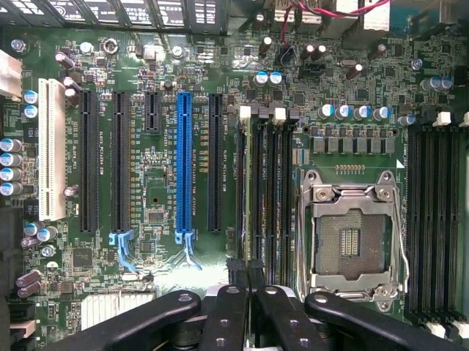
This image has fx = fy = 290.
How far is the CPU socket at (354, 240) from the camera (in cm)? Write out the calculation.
Real span ≈ 7.9 cm
Edges: (295, 240), (403, 241)
Apparent span = √((403 - 295)² + (241 - 240)²) = 108 px
Distance from the camera = focal length · real span / apparent span = 290 · 7.9 / 108 = 21.2 cm
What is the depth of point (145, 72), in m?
0.190
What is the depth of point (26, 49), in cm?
18.3
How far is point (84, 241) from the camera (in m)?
0.188
